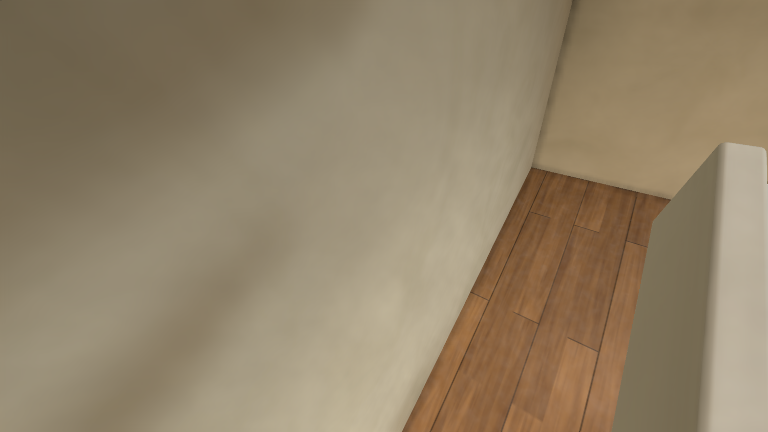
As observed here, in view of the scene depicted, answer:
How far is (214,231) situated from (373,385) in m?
0.637

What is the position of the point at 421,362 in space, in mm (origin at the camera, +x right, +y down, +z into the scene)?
(142, 555, 1101)

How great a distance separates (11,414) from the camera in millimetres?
174

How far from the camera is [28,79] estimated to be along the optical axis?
13.9cm

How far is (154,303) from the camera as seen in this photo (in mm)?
222

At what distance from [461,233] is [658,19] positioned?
3.808ft

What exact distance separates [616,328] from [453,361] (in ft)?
2.418

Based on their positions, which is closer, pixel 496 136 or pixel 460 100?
pixel 460 100

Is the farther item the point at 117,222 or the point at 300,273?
the point at 300,273

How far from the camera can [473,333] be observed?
1.408m

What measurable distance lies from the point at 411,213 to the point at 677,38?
4.622 feet

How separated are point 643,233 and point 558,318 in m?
0.686

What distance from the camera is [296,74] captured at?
0.258 meters

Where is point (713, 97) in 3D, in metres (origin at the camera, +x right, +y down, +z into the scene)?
(1.364, -0.491, 1.203)

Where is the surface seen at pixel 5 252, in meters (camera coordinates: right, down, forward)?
(-0.197, 0.019, 0.151)

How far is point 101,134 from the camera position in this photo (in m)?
0.167

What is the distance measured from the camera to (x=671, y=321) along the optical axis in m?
0.089

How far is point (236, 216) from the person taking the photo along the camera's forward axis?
0.836 ft

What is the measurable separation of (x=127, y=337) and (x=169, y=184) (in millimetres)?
118

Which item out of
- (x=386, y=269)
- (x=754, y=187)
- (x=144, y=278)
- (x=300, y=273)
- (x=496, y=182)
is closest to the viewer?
(x=754, y=187)

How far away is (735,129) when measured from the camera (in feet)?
4.068

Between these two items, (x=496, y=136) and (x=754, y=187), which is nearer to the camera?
(x=754, y=187)

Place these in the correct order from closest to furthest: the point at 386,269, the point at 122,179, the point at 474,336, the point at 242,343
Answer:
the point at 122,179 → the point at 242,343 → the point at 386,269 → the point at 474,336
